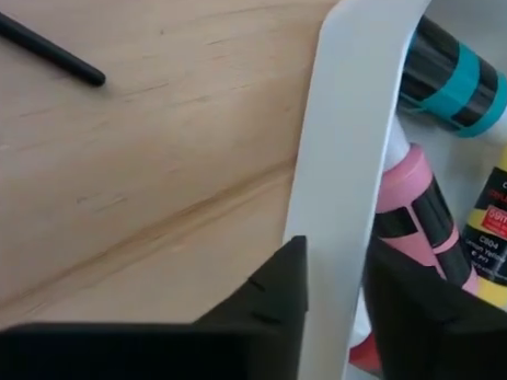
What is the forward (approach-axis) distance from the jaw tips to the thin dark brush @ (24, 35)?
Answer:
0.4 in
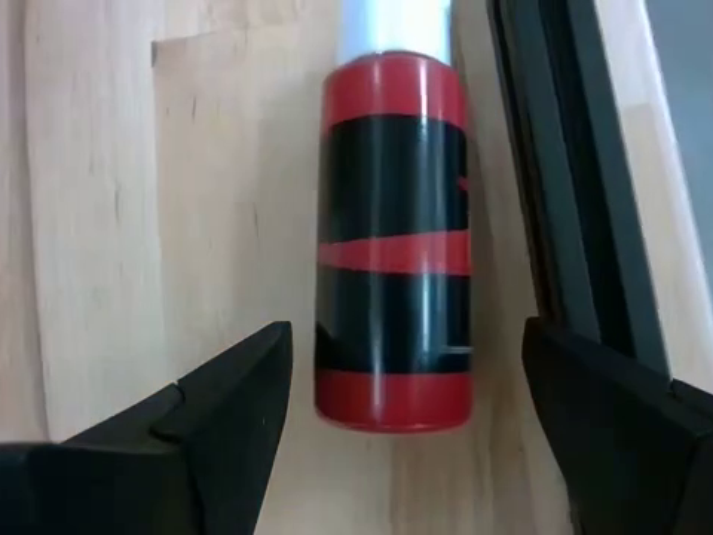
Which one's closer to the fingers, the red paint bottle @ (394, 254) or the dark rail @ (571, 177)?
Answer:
the red paint bottle
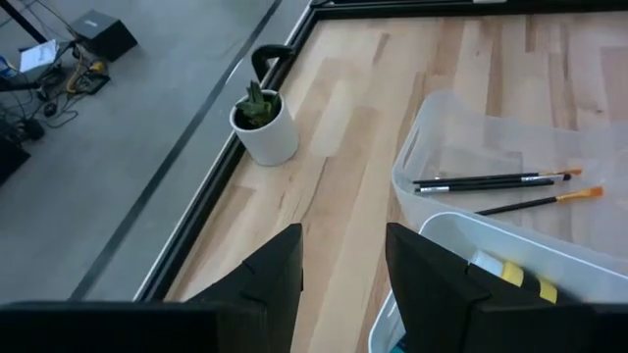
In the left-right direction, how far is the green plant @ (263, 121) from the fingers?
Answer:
3.1 in to the left
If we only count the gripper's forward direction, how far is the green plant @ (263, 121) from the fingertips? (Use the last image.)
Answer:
12.0 in
